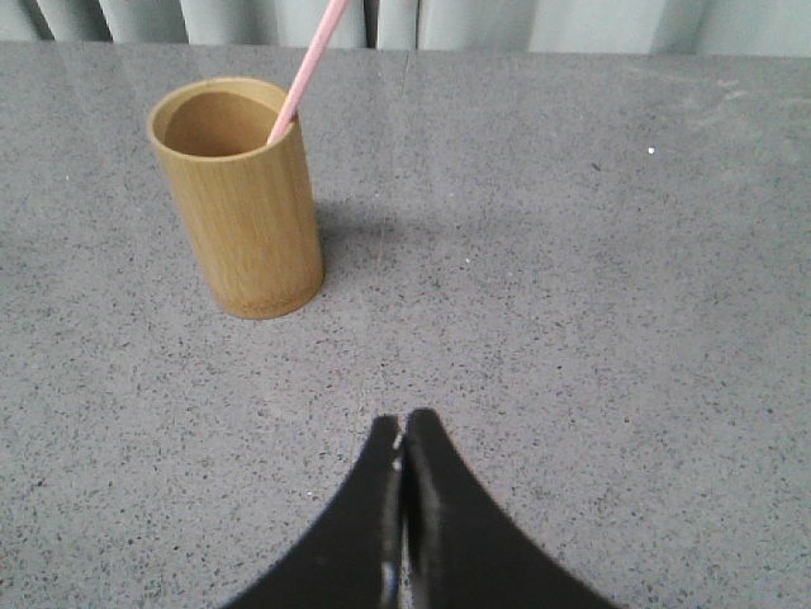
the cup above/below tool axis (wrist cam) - Up by 0.6 centimetres
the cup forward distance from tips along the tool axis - 22.3 centimetres
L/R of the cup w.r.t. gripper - Left
